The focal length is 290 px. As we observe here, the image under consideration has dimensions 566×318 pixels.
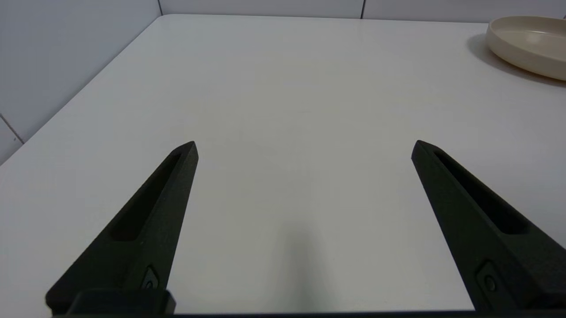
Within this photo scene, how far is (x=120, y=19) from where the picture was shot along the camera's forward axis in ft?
1.522

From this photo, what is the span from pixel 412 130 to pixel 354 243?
6.68 inches

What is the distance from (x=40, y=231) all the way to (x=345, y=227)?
0.232 metres

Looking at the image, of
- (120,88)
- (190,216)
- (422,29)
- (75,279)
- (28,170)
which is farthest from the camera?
(422,29)

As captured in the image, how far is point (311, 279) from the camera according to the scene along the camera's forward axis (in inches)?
7.38

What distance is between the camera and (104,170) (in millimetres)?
262

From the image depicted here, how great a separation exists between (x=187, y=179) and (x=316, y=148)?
0.189 m

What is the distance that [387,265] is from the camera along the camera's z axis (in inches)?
7.73

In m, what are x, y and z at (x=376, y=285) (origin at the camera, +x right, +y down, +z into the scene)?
(0.058, 0.080, 0.185)

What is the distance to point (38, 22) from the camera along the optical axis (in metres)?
0.316

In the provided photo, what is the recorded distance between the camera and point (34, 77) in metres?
0.310

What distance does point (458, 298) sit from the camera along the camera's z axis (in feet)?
0.582

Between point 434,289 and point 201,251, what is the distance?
6.24 inches

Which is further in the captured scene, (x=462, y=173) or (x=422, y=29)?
(x=422, y=29)

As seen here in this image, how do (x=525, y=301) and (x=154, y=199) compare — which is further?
(x=154, y=199)

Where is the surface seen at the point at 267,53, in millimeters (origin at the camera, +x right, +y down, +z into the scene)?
(-32, -179, 464)

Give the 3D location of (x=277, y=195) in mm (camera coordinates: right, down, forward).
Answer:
(-8, 28, 244)

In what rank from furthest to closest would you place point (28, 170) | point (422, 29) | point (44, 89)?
point (422, 29), point (44, 89), point (28, 170)

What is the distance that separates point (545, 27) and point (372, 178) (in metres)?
0.508

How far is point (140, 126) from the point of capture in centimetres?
31.4

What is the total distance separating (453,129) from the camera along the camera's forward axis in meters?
0.318

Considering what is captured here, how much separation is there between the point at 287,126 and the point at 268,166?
68 millimetres

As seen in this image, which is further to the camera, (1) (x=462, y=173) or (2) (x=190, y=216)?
(2) (x=190, y=216)
